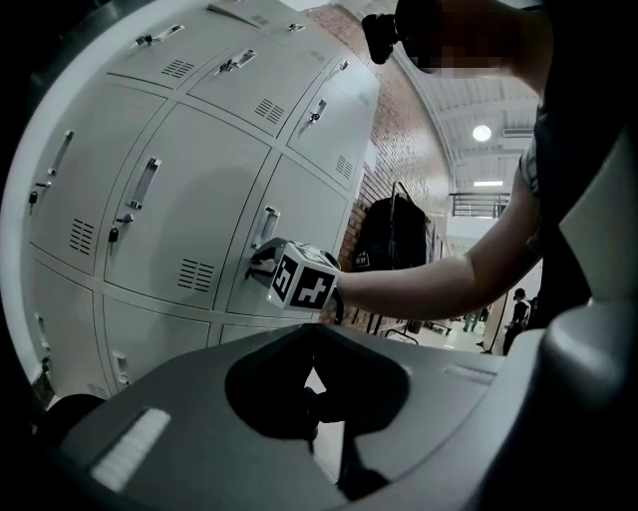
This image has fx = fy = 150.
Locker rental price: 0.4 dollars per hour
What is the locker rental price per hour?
0.4 dollars

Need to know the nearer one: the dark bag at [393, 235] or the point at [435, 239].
dark bag at [393, 235]

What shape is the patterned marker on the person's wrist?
Roughly a cube

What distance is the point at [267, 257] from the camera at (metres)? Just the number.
0.301

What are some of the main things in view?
Lockers, a person, a hanging bag, a brick wall, ceiling lights

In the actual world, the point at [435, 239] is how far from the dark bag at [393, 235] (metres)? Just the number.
0.583

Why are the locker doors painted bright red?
They aren't red; they're pale grey or white.

